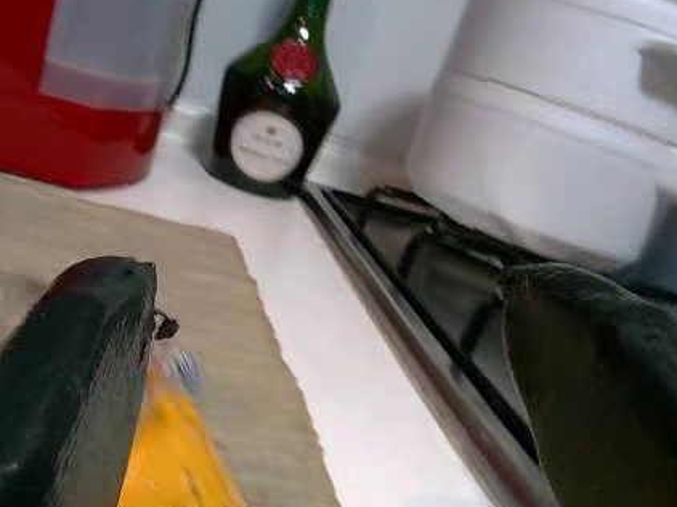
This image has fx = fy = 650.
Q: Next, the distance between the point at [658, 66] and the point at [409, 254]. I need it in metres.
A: 0.186
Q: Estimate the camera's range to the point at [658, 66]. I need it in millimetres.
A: 398
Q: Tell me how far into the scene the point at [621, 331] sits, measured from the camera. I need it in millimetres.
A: 75
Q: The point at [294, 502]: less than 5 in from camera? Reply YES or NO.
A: NO.
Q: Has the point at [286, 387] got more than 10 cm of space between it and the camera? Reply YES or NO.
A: YES.
